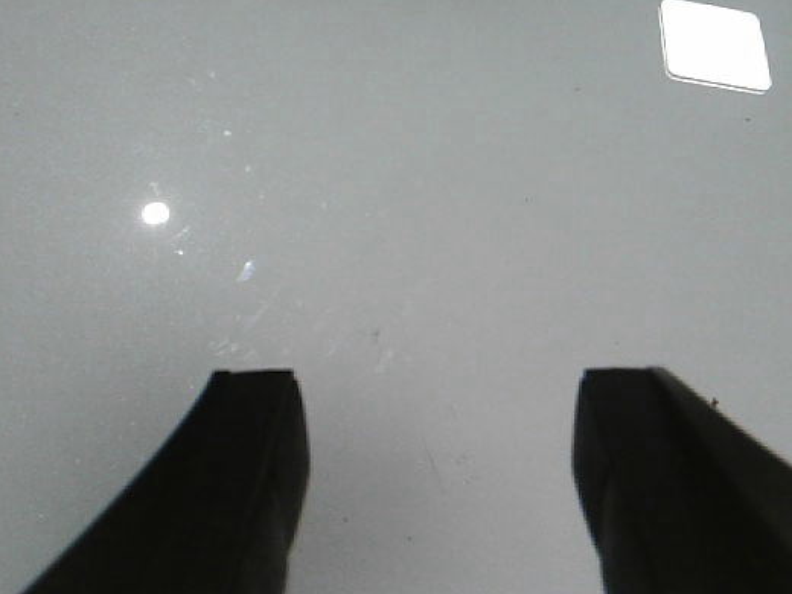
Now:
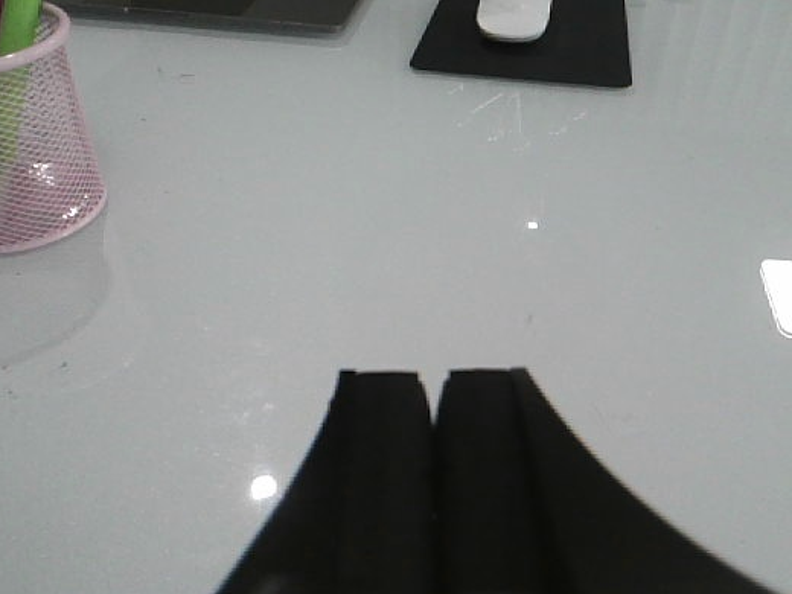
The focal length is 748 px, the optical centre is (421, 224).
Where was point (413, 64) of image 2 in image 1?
out of view
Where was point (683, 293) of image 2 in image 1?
[539, 295]
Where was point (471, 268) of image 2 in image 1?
[317, 261]
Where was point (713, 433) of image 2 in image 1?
[541, 482]
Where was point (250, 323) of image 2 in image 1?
[55, 348]
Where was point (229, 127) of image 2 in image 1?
[25, 14]
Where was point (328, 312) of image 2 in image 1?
[148, 330]
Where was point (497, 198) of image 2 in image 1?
[356, 149]
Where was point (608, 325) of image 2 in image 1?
[457, 341]
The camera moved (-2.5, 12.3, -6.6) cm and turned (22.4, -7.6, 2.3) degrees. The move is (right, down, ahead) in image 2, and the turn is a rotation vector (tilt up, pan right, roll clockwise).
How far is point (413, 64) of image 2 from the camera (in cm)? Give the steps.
Match in image 1: out of view, so can't triangulate
Estimated depth ≈ 56.5 cm
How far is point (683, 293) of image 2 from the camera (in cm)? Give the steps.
Match in image 1: (539, 295)
Lens distortion: small
With the camera's turn undone = (539, 295) rotated by (-22.4, 7.6, -2.3) degrees = (677, 619)
Parallax in y = 619 - 293 = 326 px
Pixels from centre = 619 - 224 = 395 px
Depth = (focal length * move down - pixels from centre * move ahead) / parallax = (748 * 12.3 - 395 * (-6.6)) / 326 = (9200.4 - (-2607)) / 326 = 11807.4 / 326 = 36.2 cm
